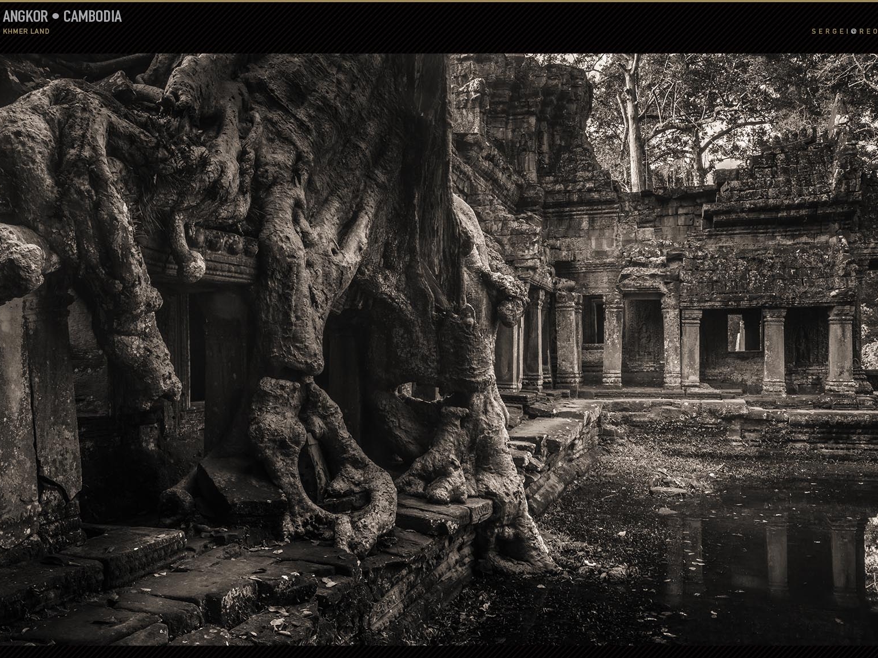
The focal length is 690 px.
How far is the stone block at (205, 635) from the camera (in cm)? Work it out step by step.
Edge pixels: (169, 643), (252, 643)
Physical size ≈ 34.2 cm
Apparent size = 252 − 169 = 83 px
Distance = focal length × physical size / apparent size = 690 × 34.2 / 83 = 284.3 cm
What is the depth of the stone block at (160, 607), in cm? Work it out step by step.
Edge pixels: (114, 605), (203, 624)
Physical size ≈ 38.9 cm
Apparent size = √((203 − 114)² + (624 − 605)²) = 91 px
Distance = focal length × physical size / apparent size = 690 × 38.9 / 91 = 295.0 cm
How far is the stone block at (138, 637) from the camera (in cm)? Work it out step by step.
Edge pixels: (112, 643), (168, 643)
Physical size ≈ 21.5 cm
Apparent size = 168 − 112 = 56 px
Distance = focal length × physical size / apparent size = 690 × 21.5 / 56 = 264.9 cm
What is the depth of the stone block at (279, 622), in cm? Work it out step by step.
Edge pixels: (229, 631), (318, 622)
Physical size ≈ 39.5 cm
Apparent size = √((318 − 229)² + (631 − 622)²) = 89 px
Distance = focal length × physical size / apparent size = 690 × 39.5 / 89 = 306.2 cm
